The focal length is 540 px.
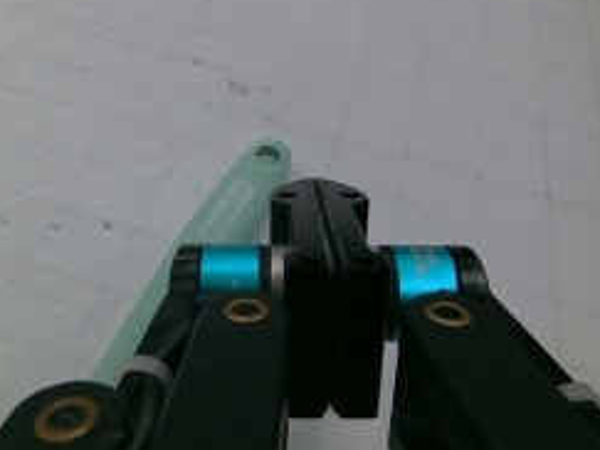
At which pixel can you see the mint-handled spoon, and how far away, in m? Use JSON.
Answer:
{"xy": [233, 201], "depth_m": 0.153}

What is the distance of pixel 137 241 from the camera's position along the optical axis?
0.150 meters

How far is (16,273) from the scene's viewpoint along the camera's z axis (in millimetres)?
139

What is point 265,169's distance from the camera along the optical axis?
16.5cm

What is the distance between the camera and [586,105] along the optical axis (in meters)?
0.220

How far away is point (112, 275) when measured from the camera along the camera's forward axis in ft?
0.469

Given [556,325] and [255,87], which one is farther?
[255,87]

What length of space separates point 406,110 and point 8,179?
0.139m

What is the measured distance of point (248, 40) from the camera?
0.214 m

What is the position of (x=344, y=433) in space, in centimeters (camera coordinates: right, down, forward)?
(1.0, 4.9, 12.9)

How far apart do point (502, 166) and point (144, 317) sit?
131mm

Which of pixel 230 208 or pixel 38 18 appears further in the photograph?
pixel 38 18

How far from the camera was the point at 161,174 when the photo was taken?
16.6 cm

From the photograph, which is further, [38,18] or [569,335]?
[38,18]

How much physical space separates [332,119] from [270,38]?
0.052 m

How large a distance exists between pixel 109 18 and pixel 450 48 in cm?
14.4

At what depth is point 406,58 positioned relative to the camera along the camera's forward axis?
22.1 centimetres

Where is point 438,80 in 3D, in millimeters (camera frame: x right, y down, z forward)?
(55, -58, 216)
